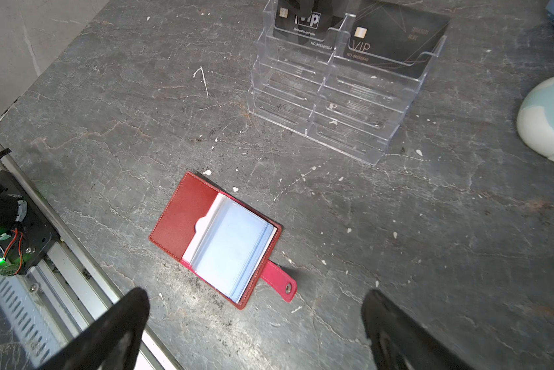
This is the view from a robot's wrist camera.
I want to know how far the black Vip card at <395, 31> is from the camera. Use millimetres. A rough figure will do.
232 mm

Depth to the red card holder at <194, 196>, please. Use millimetres. A rough figure will do.
313 mm

I'd like to know the distance between the red card holder at <194, 196> and the black Vip card at <395, 31>. Use millimetres. A rough figure will do.
301 mm

